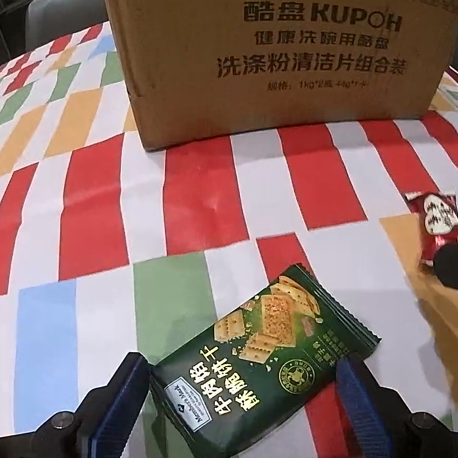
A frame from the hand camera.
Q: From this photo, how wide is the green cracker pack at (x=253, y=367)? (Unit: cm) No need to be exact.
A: approximately 5 centimetres
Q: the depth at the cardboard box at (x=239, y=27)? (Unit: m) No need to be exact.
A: approximately 0.13 metres
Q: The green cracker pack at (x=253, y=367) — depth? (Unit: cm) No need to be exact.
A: approximately 12 centimetres
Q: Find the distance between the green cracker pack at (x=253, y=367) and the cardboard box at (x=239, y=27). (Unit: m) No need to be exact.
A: approximately 0.16 metres
